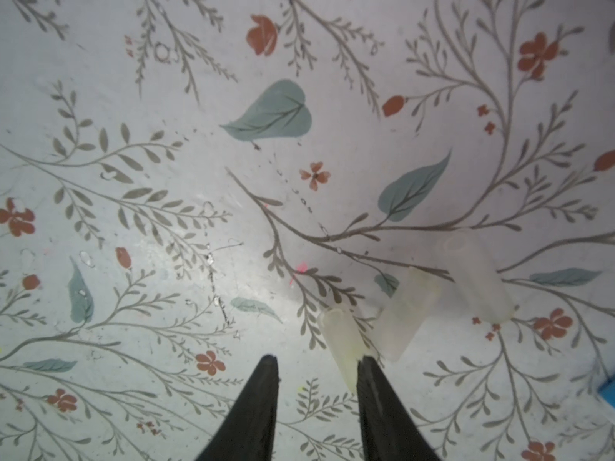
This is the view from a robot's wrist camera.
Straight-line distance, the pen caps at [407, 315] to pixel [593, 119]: 4.0 inches.
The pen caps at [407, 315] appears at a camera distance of 4.7 inches.
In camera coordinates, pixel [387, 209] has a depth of 4.2 inches.
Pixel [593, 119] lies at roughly 3.6 inches from the camera.
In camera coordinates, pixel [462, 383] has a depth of 5.1 inches.
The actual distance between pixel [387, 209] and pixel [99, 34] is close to 4.9 inches.
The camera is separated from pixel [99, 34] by 3.8 inches.
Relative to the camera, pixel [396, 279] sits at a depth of 4.5 inches.
